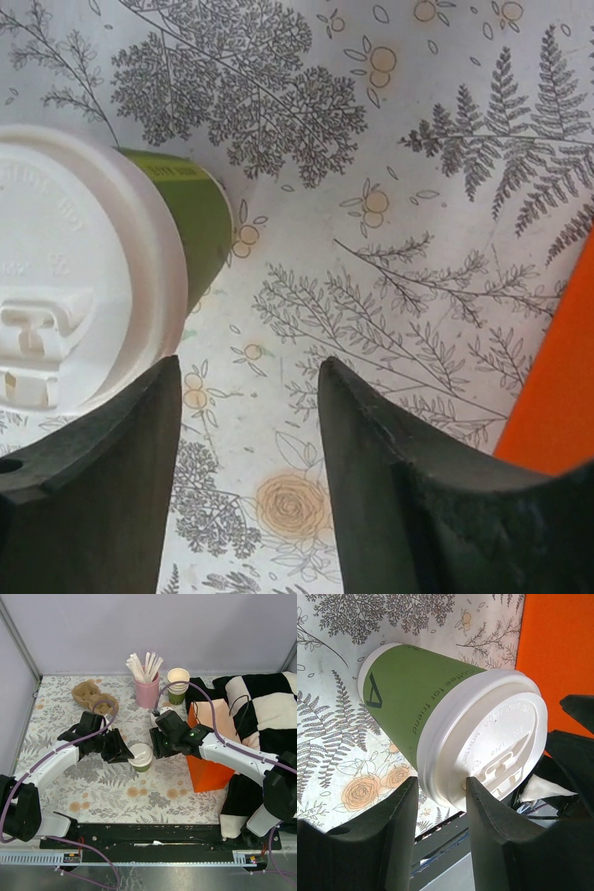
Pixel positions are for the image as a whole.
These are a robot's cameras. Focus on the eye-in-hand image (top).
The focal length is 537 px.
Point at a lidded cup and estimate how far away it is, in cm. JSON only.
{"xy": [56, 260], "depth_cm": 14.7}
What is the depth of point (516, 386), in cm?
24.8
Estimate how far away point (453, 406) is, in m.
0.256
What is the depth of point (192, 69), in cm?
24.5
